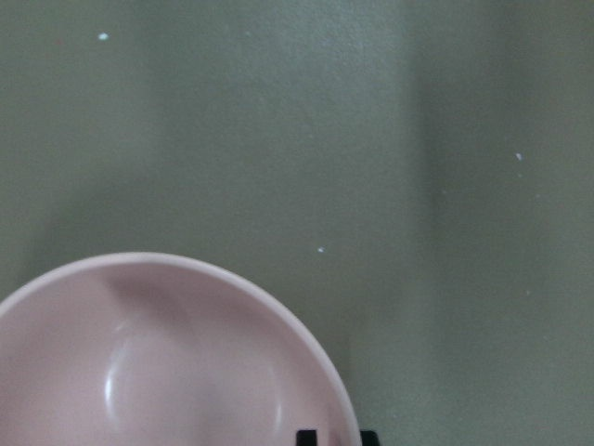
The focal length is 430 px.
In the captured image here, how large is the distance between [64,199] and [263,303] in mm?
98

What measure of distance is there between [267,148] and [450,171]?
0.249ft

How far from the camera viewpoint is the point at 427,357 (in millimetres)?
179

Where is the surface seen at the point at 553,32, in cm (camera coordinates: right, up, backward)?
(10.4, 7.7, -17.4)

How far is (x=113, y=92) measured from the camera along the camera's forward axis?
0.181 metres

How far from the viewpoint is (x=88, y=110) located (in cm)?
18.1

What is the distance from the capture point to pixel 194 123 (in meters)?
0.180

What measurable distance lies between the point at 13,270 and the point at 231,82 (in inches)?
4.89

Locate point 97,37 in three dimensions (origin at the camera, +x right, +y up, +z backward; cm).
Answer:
(-8.4, 7.7, -18.0)

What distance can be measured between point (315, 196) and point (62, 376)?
120mm

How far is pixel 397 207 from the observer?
0.583 feet

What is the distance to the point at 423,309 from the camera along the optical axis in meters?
0.178

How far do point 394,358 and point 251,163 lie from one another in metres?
0.101

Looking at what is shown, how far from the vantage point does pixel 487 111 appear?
17.5 centimetres

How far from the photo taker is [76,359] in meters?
0.164

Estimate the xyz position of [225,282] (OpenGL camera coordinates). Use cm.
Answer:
(-2.5, -2.1, -14.5)

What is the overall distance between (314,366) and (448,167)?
9.6cm

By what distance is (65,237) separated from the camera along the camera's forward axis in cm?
18.3
